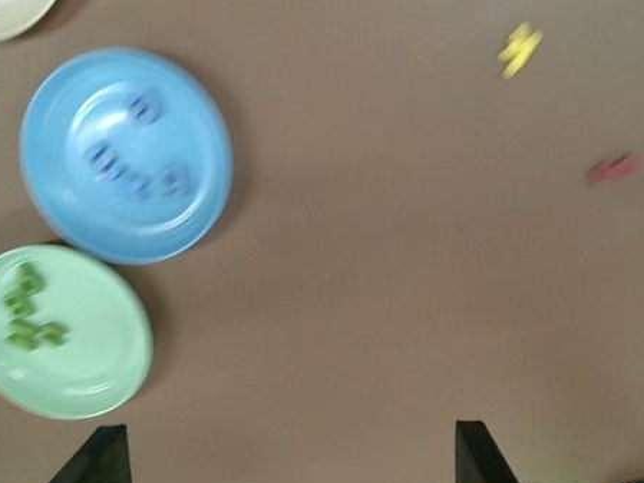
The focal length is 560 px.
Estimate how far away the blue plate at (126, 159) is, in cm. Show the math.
Actual size ≈ 20.1 cm
Edge pixels: (126, 49), (126, 262)
Size in pixels = 262 - 49 = 213 px
Depth = focal length × actual size / size in pixels = 560 × 20.1 / 213 = 52.8 cm
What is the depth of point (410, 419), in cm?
60.0
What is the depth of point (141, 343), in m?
0.572
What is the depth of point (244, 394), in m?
0.607
